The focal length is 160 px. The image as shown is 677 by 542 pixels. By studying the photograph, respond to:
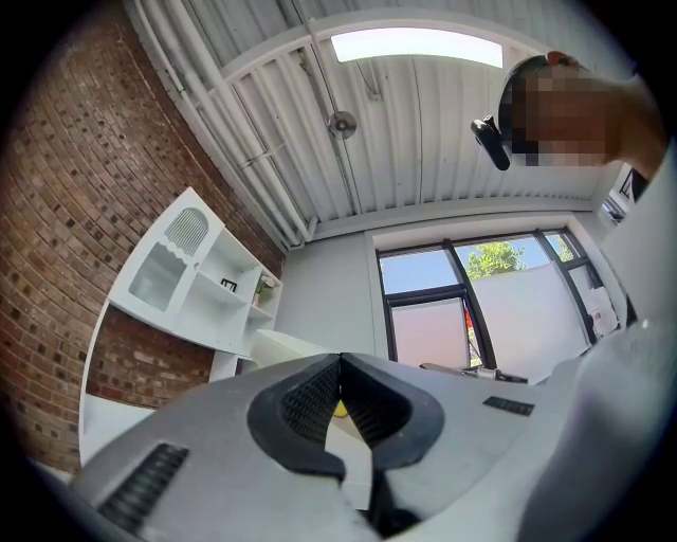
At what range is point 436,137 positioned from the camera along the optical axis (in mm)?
1196

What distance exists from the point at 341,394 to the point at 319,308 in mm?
1569

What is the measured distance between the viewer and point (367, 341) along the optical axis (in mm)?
1328

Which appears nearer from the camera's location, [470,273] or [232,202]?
[232,202]

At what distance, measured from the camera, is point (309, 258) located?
2.06 meters

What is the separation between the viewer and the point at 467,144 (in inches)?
46.15

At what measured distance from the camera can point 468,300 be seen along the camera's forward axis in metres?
1.50

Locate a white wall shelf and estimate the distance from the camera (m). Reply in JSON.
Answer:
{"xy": [195, 276], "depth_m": 0.703}

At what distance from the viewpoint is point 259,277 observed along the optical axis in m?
1.29

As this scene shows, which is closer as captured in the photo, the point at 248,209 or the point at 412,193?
the point at 248,209

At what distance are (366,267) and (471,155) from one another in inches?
71.30

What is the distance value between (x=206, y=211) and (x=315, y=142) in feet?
4.09

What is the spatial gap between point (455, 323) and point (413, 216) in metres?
1.34

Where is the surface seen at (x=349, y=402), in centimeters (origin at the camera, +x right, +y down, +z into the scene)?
(0.7, 9.1, 9.2)

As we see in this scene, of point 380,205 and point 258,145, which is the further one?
point 380,205

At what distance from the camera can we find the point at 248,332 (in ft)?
4.07

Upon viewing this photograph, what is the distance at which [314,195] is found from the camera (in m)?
1.88

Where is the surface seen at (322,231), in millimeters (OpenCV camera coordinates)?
(-243, -541, 2103)
